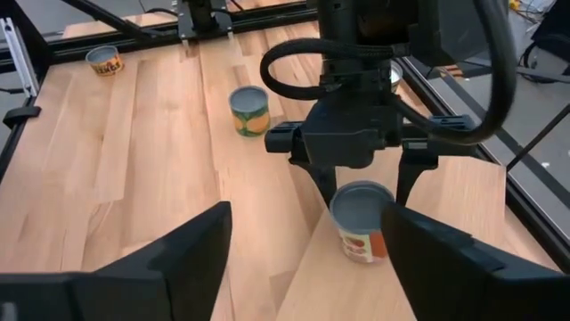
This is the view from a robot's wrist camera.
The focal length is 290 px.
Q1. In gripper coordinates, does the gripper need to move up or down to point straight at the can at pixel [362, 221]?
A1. down

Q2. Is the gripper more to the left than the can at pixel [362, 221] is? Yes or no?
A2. yes

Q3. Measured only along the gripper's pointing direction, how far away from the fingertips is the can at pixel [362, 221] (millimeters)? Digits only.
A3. 155

